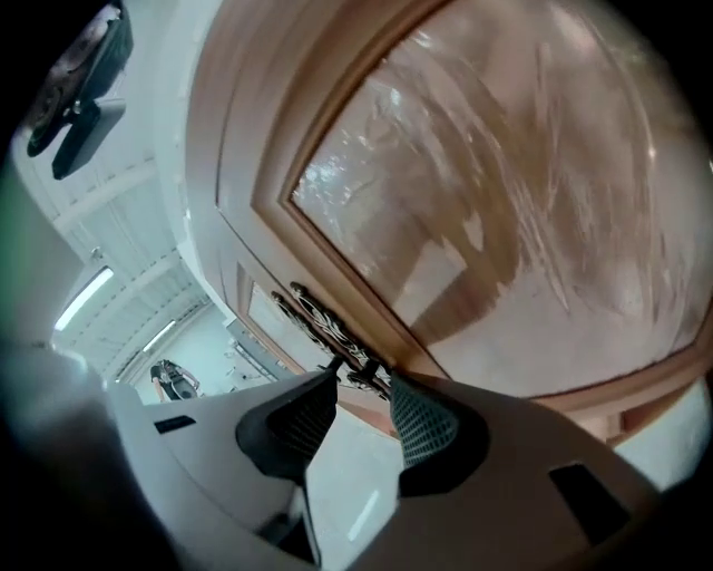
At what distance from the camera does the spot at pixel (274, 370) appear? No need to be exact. around 919 millimetres
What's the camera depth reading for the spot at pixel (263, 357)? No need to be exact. around 900 millimetres
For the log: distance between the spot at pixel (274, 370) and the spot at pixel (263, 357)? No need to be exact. around 111 millimetres
